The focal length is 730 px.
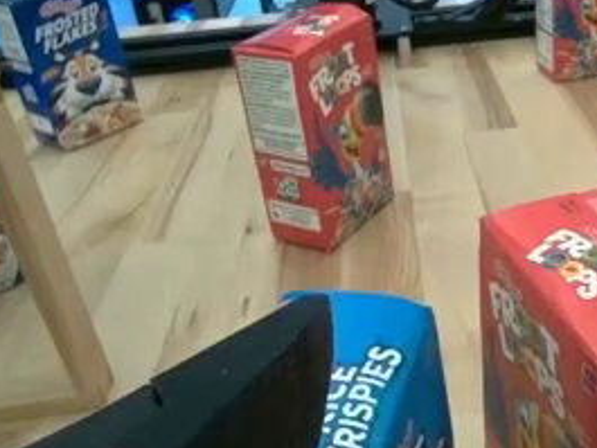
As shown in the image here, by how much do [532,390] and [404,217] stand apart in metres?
0.270

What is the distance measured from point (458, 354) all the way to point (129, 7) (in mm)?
2764

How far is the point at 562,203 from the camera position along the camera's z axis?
209 mm

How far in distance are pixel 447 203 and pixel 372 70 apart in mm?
101

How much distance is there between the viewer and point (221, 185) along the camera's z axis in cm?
54.5

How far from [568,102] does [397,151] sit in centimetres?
16.2

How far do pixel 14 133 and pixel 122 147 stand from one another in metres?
0.326

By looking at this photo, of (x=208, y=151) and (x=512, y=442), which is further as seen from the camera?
(x=208, y=151)

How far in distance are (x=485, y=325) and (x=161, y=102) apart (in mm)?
543

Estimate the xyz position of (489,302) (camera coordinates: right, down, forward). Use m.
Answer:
(0.059, 0.025, 0.220)

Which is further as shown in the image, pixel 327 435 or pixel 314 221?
pixel 314 221

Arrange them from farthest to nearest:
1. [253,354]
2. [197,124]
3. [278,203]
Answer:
[197,124] → [278,203] → [253,354]

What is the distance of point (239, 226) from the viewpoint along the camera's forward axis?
0.489m

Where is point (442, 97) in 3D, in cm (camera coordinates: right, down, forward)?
(12.6, -11.1, 62.7)

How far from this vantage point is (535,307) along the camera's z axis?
185mm

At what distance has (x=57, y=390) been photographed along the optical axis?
370mm

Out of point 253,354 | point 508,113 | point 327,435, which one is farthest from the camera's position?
point 508,113

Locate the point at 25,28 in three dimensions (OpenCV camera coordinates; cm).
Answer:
(-19.9, -14.8, 59.5)

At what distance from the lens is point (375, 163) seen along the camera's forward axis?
0.457 m

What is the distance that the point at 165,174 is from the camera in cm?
57.5

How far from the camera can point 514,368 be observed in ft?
0.694

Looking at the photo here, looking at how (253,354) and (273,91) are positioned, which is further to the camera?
(273,91)

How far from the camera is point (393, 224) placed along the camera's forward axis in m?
0.460
